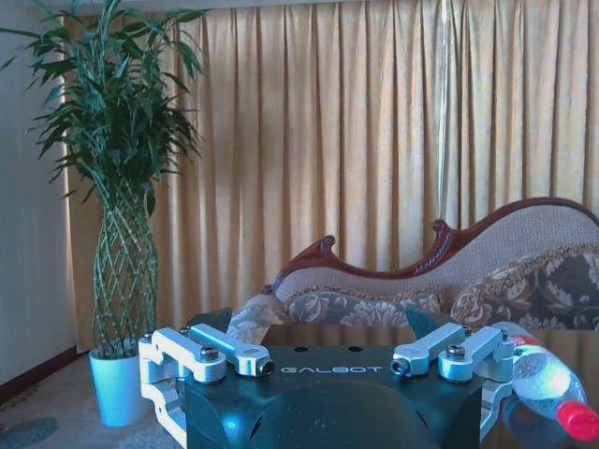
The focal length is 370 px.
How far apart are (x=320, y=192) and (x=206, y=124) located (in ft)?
2.904

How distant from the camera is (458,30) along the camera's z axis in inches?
90.68

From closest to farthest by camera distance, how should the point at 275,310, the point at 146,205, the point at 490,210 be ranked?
the point at 275,310 < the point at 146,205 < the point at 490,210

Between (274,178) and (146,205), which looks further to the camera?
(274,178)

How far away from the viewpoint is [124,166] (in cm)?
175.2

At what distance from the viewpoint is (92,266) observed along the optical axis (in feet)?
8.201

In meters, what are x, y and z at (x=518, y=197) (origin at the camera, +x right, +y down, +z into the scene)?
(1.363, -0.200, 2.294)

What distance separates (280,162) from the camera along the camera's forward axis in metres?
2.438

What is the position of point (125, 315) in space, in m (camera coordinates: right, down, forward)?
(-0.881, 0.432, 1.841)

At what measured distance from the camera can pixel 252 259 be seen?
8.241ft

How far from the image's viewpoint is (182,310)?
2.514 metres

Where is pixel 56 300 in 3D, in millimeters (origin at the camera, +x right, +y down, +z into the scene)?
(-1631, 474, 2436)

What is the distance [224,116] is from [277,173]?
52.0cm

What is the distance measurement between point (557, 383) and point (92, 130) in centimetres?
188.8

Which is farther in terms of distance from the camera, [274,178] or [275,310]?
[274,178]

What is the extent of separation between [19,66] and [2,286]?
1.277 m

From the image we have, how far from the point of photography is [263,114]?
242.4 centimetres

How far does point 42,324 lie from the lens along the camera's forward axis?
2312 millimetres

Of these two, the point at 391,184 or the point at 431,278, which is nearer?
the point at 431,278

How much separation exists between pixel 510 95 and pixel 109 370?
276.4cm

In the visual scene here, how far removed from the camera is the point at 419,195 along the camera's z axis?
7.662 ft

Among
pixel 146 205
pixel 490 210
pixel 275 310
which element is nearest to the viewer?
pixel 275 310

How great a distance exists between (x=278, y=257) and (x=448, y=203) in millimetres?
1158
